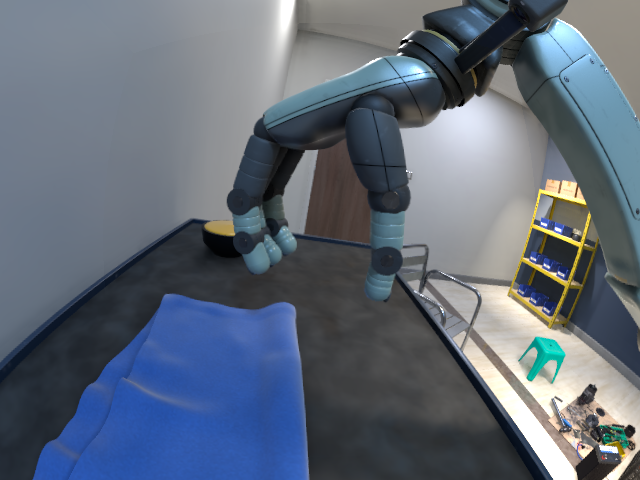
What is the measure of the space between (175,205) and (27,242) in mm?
434

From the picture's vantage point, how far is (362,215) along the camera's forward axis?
9.960 feet

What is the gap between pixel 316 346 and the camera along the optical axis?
0.28 meters

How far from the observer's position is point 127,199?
38.2 cm

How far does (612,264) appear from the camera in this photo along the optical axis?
13.0cm

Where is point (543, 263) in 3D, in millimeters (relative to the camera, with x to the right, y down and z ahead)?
(2747, 289, 2609)

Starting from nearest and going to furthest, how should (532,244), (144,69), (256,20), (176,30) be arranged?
(144,69), (176,30), (256,20), (532,244)

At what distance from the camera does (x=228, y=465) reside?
0.12 metres

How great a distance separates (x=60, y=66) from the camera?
0.16 meters

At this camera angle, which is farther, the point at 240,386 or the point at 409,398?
the point at 409,398

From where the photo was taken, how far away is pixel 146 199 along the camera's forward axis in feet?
1.48

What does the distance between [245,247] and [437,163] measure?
319.0cm

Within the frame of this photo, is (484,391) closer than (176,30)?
Yes

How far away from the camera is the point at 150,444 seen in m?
0.12

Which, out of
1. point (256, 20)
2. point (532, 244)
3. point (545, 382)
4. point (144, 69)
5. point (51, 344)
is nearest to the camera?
point (51, 344)

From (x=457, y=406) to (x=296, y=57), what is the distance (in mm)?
3106

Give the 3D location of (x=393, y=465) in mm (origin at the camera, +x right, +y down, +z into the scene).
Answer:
(52, 160, 145)

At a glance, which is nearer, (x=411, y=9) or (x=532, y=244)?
(x=411, y=9)

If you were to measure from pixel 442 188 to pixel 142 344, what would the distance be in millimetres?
3306

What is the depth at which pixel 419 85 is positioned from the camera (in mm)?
141

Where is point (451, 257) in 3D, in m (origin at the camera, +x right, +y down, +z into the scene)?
(1.694, 0.225, 3.278)

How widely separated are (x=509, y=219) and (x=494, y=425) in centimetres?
392.1

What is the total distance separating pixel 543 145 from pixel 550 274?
1.91 m
